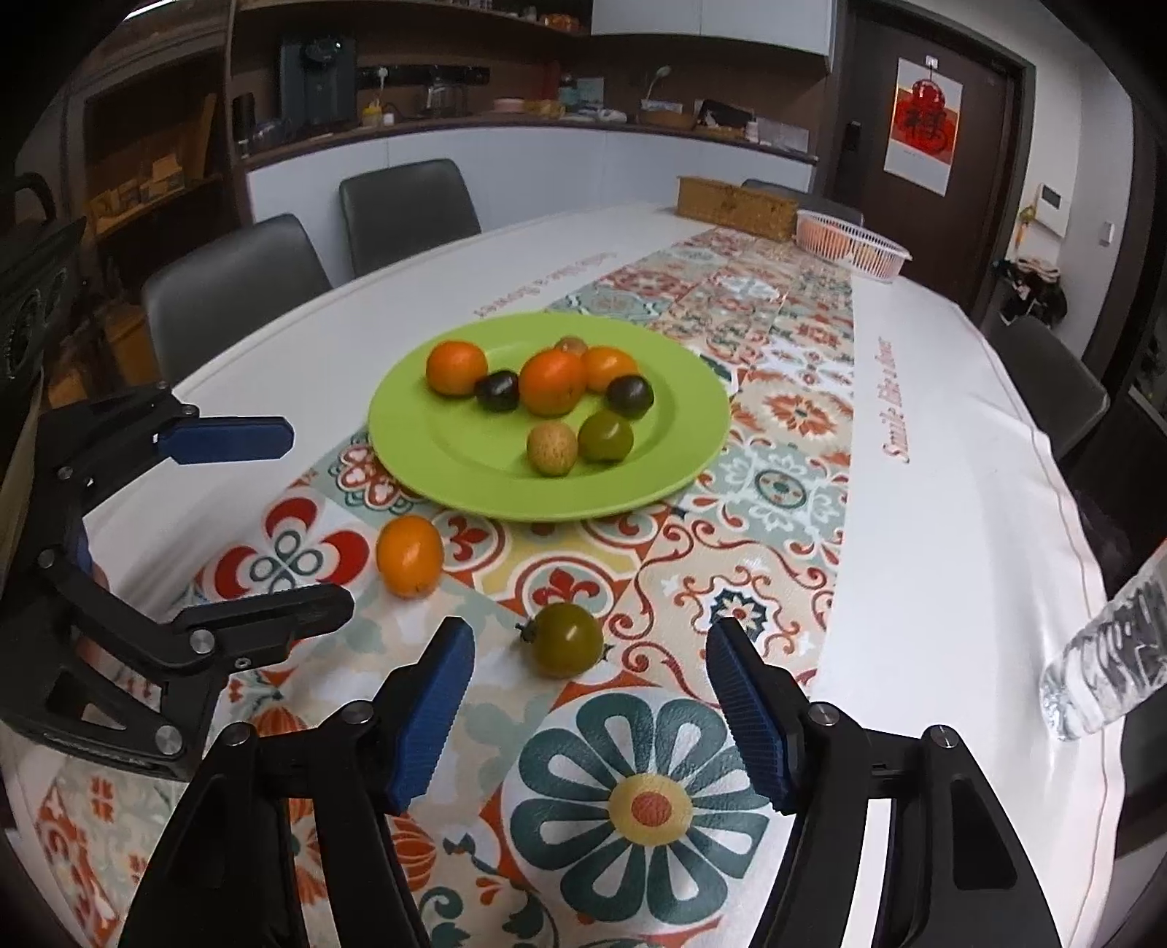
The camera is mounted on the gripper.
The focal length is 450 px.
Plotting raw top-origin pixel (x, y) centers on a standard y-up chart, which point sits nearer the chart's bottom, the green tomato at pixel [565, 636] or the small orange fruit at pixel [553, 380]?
the small orange fruit
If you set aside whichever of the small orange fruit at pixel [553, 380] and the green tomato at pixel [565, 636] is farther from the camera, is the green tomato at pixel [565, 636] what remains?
yes
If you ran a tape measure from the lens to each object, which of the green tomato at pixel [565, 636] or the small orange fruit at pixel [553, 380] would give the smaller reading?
the green tomato
